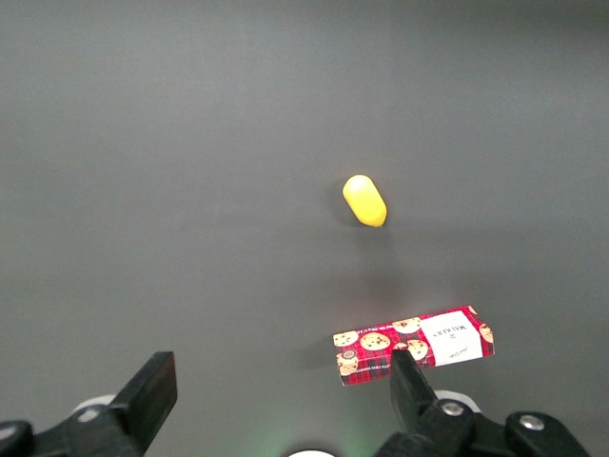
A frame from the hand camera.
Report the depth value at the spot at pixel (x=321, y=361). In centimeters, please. That's 64.3 cm.
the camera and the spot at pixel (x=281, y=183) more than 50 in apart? no
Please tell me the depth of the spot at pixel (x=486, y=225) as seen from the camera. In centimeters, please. 59.3 cm from the camera.
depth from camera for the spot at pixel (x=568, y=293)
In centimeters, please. Roughly 61.8 cm from the viewpoint.
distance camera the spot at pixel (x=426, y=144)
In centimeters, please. Somewhere near 56.4 cm.
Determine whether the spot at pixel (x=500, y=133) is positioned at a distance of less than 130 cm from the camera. yes
